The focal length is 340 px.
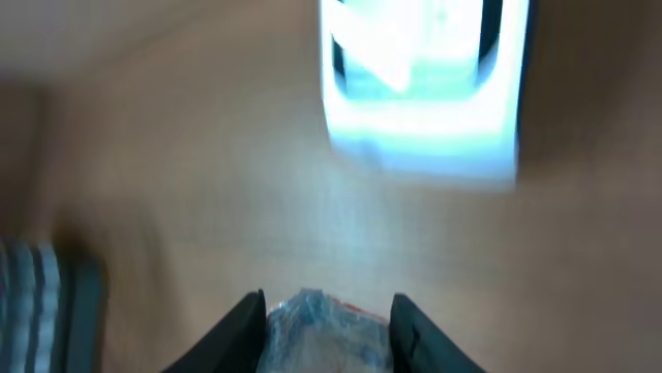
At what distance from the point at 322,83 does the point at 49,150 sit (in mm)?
604

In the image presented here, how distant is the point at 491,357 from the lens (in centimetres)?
17.2

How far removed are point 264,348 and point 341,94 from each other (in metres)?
0.121

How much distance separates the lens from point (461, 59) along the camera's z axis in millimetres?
131

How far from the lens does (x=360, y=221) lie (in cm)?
22.6

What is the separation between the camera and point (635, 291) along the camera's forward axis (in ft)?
0.476

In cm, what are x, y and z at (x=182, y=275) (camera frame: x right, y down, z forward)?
(-14.3, 8.8, 32.8)

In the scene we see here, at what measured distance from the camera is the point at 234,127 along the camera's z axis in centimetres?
31.5

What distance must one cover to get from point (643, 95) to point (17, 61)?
0.768m

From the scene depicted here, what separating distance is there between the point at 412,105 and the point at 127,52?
471 mm

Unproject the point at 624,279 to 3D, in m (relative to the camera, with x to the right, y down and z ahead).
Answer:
(0.132, 0.042, 0.148)

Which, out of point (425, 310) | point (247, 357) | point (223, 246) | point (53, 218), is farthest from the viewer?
point (53, 218)

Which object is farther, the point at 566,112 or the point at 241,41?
the point at 241,41

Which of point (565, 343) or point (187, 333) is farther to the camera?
point (187, 333)

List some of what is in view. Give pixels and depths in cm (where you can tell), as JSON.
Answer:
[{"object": "small crinkly clear packet", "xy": [329, 334]}, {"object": "scanner", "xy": [419, 87], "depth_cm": 14.2}]

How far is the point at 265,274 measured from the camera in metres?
0.267

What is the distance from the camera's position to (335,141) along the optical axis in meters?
0.246

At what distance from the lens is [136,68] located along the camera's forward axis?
0.451m
